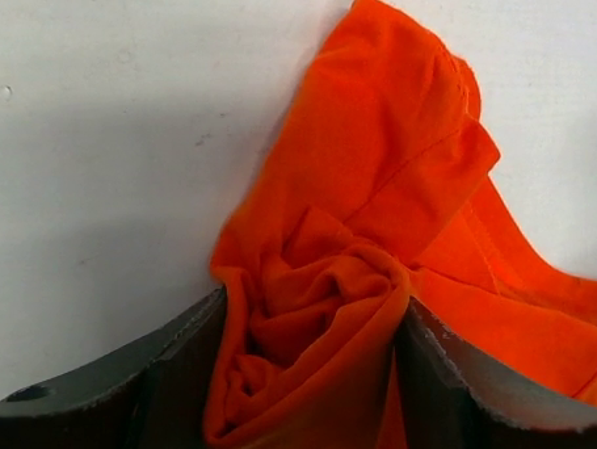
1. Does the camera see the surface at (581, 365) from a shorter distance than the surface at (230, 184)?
No
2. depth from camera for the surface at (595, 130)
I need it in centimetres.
26.8
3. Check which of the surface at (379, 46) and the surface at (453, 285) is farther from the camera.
surface at (453, 285)
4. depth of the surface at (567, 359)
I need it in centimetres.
24.2
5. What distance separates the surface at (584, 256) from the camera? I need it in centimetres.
27.4
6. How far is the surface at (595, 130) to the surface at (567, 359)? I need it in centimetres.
12.3
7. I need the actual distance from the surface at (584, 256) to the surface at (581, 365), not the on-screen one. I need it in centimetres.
6.2
